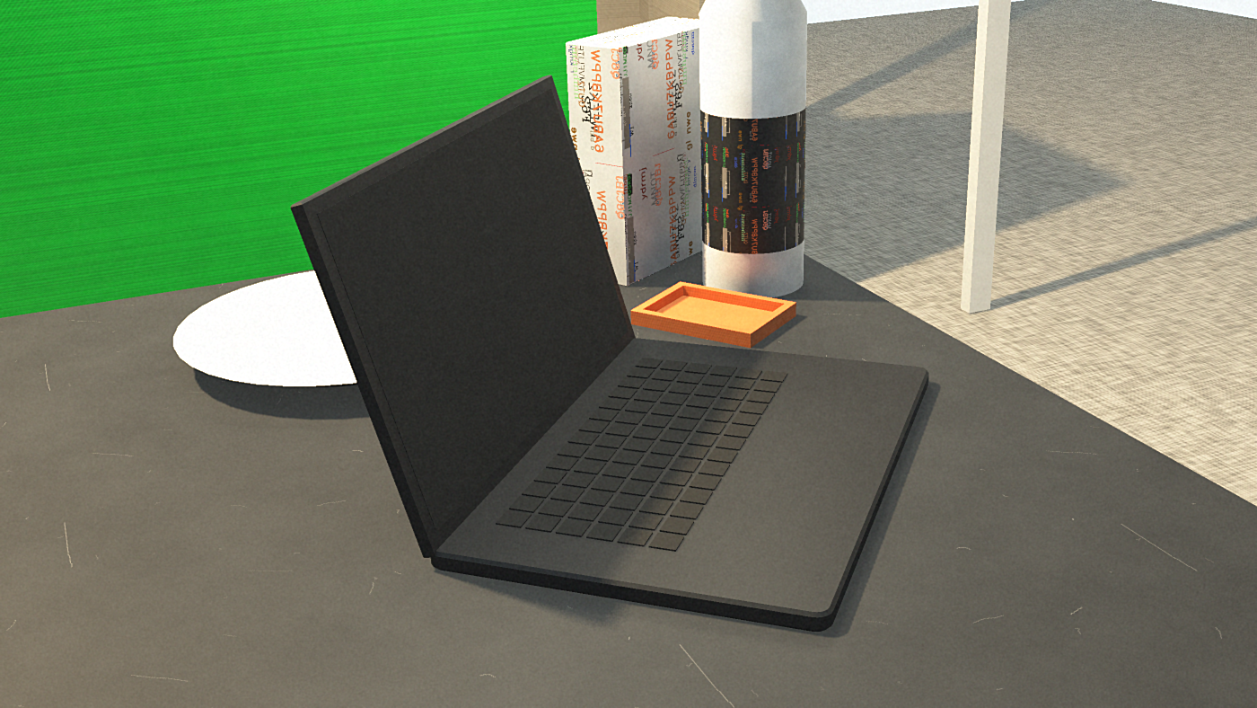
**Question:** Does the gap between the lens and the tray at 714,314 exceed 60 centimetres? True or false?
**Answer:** true

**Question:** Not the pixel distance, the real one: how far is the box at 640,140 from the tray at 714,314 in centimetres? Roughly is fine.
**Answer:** 17

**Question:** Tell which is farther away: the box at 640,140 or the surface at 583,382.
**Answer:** box at 640,140

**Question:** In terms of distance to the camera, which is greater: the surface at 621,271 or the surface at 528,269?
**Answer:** surface at 621,271

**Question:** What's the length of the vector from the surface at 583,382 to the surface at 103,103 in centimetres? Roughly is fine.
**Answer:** 80

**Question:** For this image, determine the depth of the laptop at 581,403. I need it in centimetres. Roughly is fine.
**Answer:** 99

